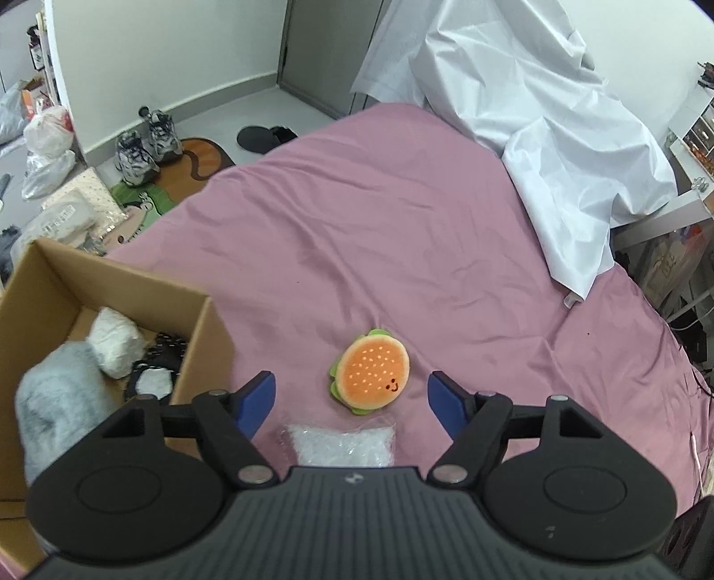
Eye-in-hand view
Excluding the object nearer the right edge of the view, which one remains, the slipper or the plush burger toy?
The slipper

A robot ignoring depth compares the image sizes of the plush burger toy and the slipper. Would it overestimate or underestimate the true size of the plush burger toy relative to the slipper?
Overestimate

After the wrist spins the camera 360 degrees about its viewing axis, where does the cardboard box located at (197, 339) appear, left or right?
Left

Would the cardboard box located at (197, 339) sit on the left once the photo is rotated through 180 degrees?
No

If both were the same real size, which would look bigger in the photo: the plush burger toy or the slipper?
The plush burger toy

